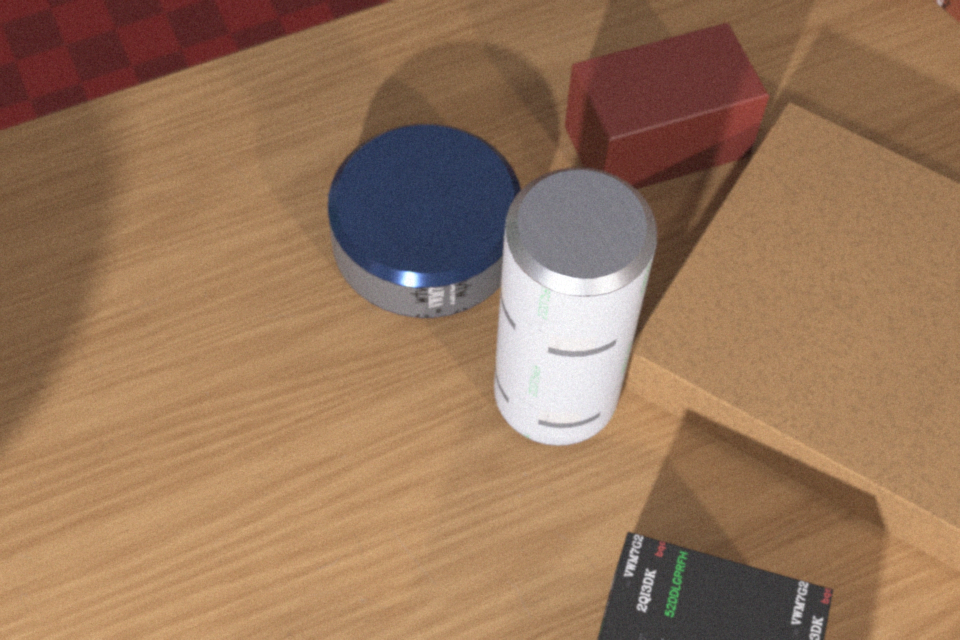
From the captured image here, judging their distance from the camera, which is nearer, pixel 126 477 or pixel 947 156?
pixel 126 477

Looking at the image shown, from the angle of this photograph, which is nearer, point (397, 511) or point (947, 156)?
point (397, 511)

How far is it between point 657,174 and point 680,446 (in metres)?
0.133

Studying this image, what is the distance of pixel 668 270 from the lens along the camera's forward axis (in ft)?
2.135

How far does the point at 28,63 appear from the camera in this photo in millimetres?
1644

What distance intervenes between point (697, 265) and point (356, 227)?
0.146 metres

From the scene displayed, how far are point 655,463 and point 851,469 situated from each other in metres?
0.081

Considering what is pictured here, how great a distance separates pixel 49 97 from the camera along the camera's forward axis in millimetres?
1622

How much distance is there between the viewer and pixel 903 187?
63.6 centimetres

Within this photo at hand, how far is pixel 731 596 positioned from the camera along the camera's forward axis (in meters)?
0.523

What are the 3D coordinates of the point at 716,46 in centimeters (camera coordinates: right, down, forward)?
(10.6, -12.3, 65.2)

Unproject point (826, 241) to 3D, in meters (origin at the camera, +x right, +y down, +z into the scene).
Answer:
(0.149, -0.034, 0.622)

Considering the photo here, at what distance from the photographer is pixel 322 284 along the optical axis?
0.643 metres

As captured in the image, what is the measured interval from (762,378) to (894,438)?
0.057m

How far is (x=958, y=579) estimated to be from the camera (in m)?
0.584

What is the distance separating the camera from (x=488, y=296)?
0.636 meters
